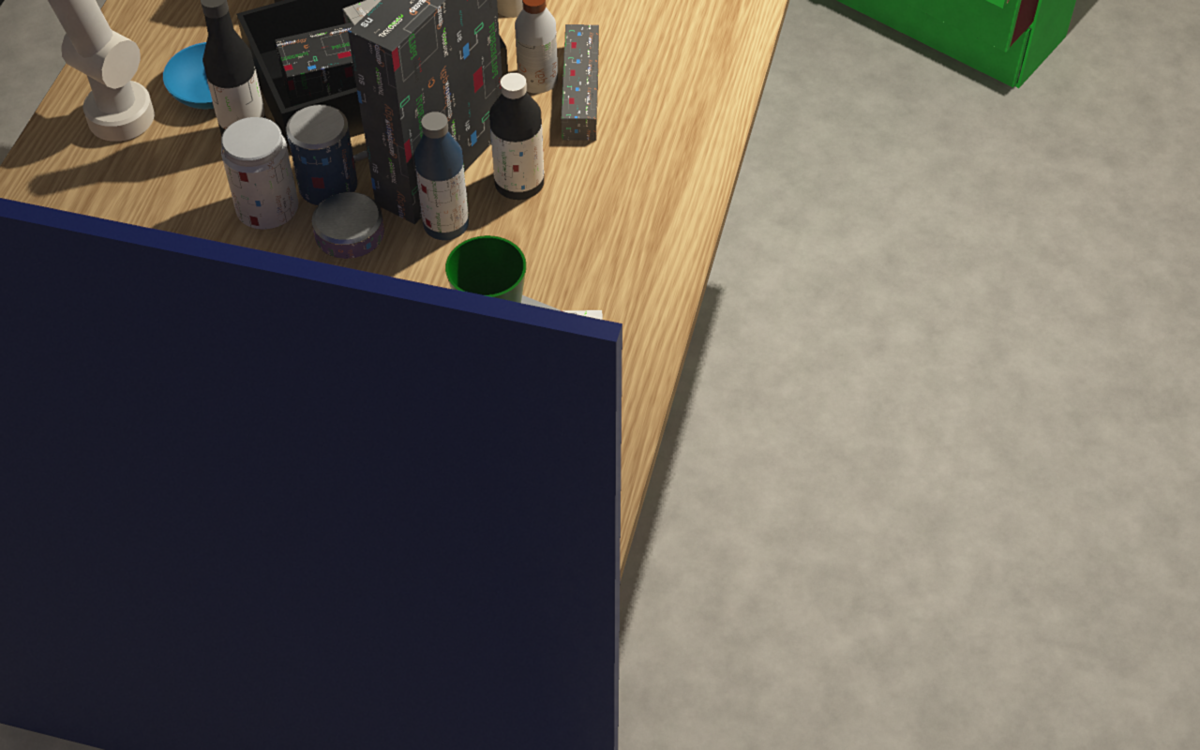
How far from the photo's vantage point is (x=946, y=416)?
2869 mm

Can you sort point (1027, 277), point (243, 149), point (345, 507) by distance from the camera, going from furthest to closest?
point (1027, 277) → point (243, 149) → point (345, 507)

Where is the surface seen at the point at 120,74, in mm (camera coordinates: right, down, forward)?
(-595, -373, 2156)

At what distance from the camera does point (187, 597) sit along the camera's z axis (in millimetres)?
2038

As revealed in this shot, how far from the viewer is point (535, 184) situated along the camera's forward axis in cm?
215.6

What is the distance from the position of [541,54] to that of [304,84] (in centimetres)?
30.5

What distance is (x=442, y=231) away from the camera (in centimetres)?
211.3

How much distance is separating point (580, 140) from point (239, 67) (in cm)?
43.6

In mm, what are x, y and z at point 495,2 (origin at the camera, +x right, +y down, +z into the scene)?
(-124, -443, 2066)

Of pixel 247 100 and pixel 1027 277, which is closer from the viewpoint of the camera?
pixel 247 100

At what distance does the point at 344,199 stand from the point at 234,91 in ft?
0.62

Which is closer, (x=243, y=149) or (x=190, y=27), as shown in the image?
(x=243, y=149)

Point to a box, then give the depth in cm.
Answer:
(580, 82), 223.5 cm

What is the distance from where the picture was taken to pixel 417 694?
2086 mm

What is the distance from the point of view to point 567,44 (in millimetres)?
2278

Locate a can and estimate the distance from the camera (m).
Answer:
[348,225], 2.096 m

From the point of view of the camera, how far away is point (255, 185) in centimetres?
206.9

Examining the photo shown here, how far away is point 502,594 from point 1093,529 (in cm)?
126.5

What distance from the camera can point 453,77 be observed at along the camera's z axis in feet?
6.76
